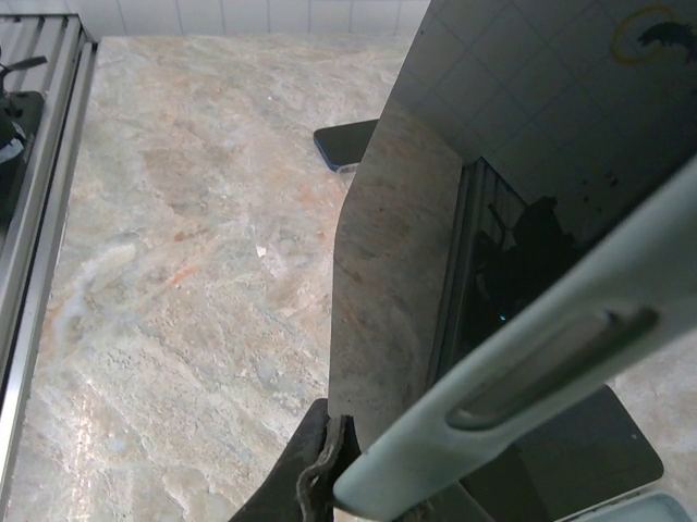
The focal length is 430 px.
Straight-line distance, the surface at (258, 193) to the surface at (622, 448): 35.8 centimeters.
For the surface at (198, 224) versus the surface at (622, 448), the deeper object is the surface at (198, 224).
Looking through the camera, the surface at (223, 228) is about 38.1 centimeters away.
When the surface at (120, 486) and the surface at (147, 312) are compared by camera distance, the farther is the surface at (147, 312).
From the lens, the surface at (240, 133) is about 47.2 centimeters away.
